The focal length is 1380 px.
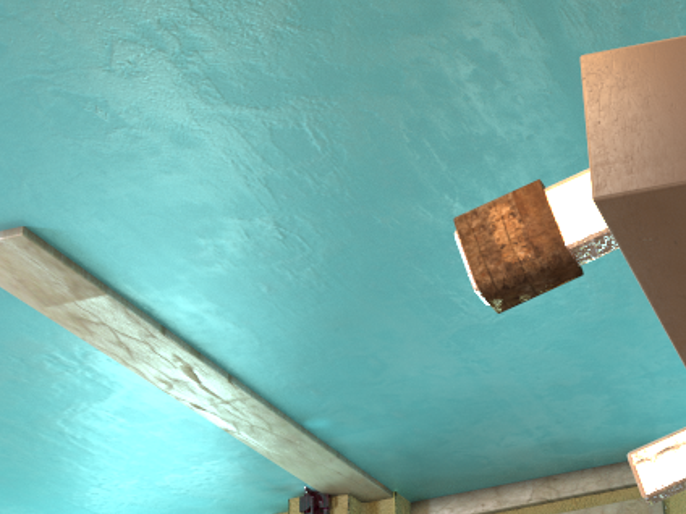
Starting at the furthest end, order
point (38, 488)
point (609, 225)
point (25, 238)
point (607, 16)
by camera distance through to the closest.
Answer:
1. point (38, 488)
2. point (25, 238)
3. point (607, 16)
4. point (609, 225)

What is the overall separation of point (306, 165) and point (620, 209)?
3.88 metres

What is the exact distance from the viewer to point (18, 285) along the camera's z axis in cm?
665

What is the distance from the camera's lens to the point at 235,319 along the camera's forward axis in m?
7.06

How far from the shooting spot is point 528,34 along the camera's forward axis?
5047 millimetres

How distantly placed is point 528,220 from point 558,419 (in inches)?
237

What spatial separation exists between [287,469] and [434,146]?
3.60 m

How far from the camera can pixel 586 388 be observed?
7907 millimetres

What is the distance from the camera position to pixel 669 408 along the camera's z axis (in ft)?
26.9

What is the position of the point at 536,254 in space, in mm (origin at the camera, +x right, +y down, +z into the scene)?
(329, -6, 2417)

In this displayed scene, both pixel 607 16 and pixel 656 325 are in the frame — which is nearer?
pixel 607 16

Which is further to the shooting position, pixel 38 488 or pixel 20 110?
pixel 38 488

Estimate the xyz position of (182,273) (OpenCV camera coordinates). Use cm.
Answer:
(-67, 8, 665)

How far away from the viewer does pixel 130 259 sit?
653 centimetres

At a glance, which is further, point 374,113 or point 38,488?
point 38,488

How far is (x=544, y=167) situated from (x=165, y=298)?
6.48ft

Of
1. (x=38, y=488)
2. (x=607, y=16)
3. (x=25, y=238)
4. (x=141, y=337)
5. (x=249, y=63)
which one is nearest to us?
(x=607, y=16)

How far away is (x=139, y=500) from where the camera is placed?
9279 mm

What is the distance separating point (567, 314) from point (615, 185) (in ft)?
16.9

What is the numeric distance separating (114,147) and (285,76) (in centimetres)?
80

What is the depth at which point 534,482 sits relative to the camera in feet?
30.3

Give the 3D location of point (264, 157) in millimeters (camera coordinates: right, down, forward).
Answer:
(-287, -390, 5796)

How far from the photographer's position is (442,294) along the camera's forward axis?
6.85 metres
